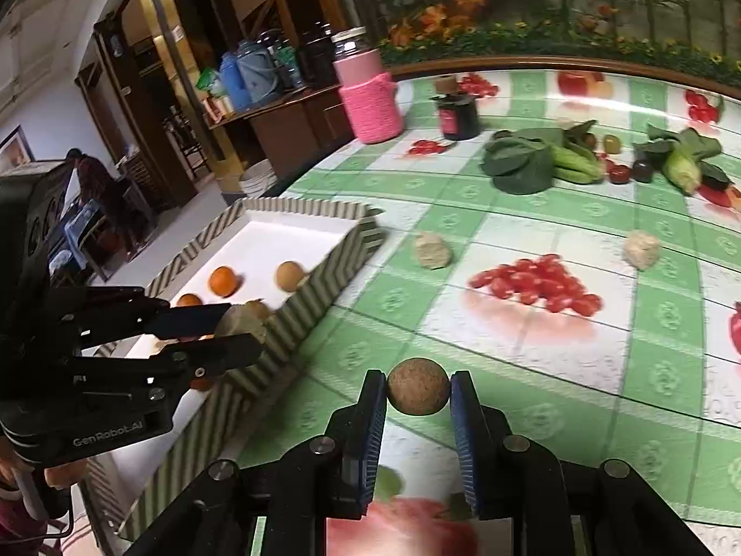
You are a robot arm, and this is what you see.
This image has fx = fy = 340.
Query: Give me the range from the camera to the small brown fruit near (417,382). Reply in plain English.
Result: The small brown fruit near (417,382) sits 110 millimeters from the camera.
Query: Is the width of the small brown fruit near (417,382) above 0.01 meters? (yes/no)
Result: Yes.
